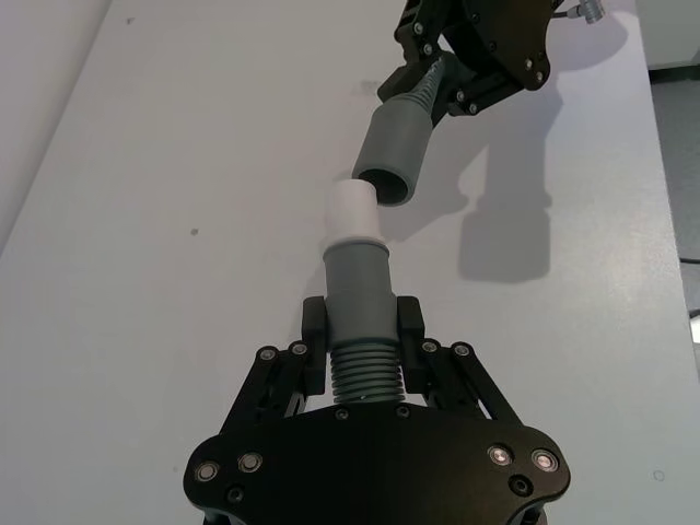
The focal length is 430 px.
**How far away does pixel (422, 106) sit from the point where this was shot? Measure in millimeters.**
201 millimeters.

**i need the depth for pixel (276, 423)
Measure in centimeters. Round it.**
That's 11 centimeters.

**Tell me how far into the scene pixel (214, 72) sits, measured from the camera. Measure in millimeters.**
Close to 408 millimeters.

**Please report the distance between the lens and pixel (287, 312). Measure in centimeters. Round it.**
Around 30 centimeters.

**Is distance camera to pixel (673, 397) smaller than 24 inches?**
Yep.

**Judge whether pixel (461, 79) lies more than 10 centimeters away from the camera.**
Yep.

